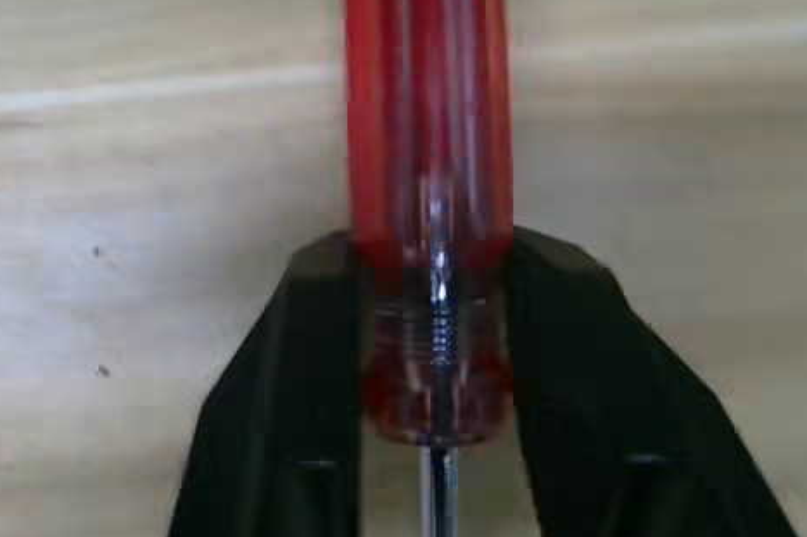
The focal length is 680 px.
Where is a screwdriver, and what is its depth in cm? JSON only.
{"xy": [427, 30], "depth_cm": 8.6}
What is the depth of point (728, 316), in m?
0.10
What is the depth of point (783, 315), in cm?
10.3
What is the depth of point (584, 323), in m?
0.07
